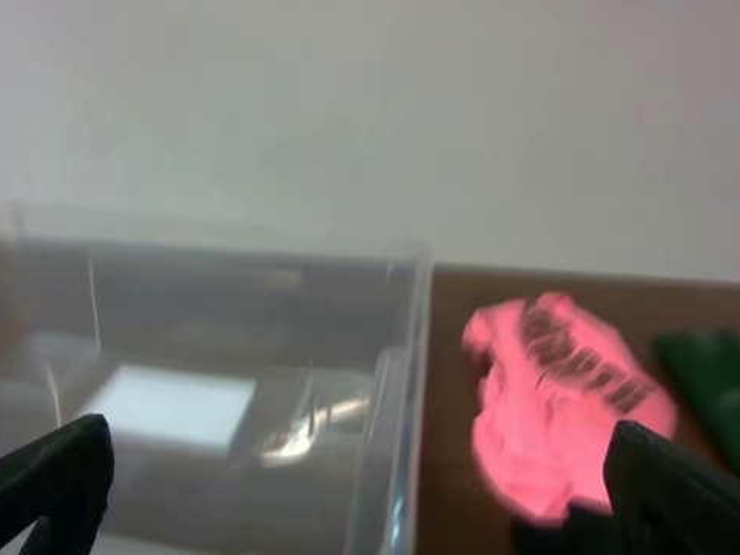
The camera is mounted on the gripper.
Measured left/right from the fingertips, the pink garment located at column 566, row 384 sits 0.158 m right.
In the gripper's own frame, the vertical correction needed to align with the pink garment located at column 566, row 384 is 0.163 m down.
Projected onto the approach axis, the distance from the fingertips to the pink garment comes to 0.242 m.
